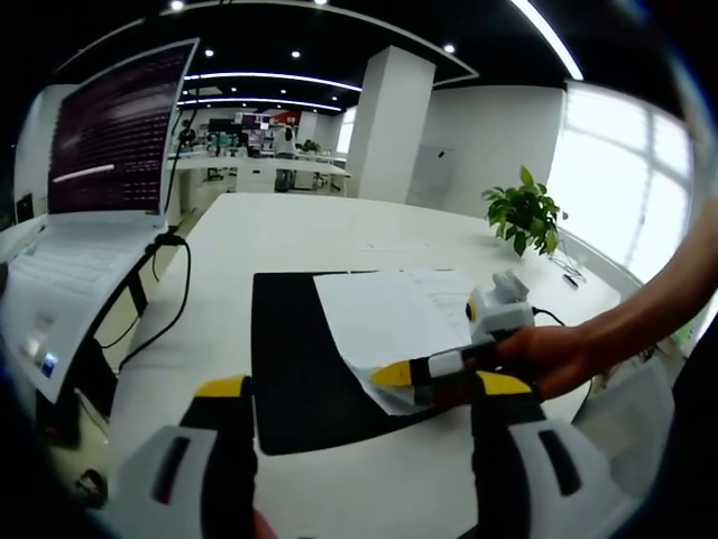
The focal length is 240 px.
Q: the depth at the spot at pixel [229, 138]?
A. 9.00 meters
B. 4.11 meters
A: B
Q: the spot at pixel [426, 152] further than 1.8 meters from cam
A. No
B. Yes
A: B
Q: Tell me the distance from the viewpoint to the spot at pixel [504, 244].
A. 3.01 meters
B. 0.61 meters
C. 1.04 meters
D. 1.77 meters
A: C
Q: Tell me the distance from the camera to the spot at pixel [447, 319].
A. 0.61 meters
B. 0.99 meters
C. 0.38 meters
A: C
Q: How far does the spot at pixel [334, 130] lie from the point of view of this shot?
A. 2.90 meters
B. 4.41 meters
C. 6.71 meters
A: C
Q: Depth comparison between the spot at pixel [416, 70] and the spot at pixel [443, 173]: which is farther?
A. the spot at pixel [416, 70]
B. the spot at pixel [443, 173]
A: B
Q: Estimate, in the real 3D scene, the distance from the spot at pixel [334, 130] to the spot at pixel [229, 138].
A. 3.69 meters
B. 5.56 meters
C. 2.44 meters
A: A
